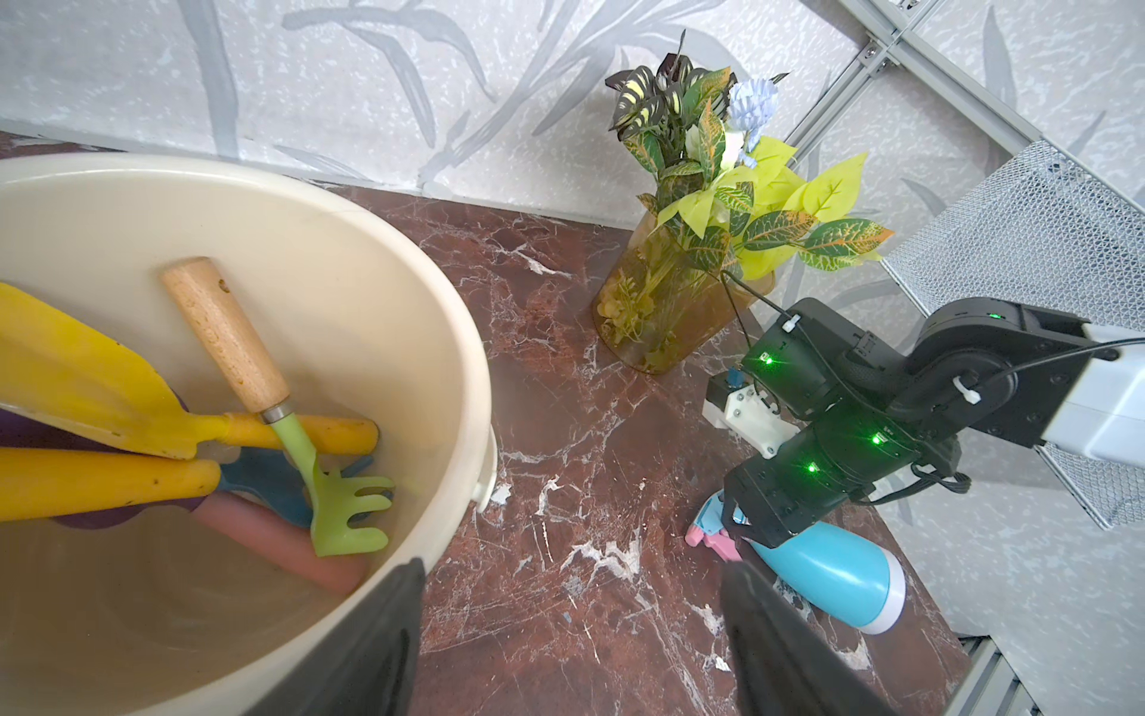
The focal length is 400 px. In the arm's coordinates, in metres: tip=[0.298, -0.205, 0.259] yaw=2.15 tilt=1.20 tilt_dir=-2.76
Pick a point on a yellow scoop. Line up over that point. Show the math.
Yellow scoop: pixel (97, 396)
Where the gripper would land: (406, 665)
Gap right in the picture ≈ -0.164 m
Gap up in the picture ≈ 0.074 m
Picture right, in the arm's axes = (cos(yaw), sin(yaw)) = (cos(2.15), sin(2.15)) = (-0.547, 0.837)
Picture up, in the arm's axes = (-sin(yaw), cos(yaw)) = (-0.837, -0.547)
Move = gap right · picture right + gap up · picture up = -0.164 · (-0.547, 0.837) + 0.074 · (-0.837, -0.547) = (0.028, -0.178) m
Goal = tip + move = (0.298, -0.205) + (0.028, -0.178) = (0.326, -0.383) m
Distance to move = √(0.028² + (-0.178)²) = 0.180 m
Already lined up (within 0.02 m)? 0.180 ≥ 0.02, so no
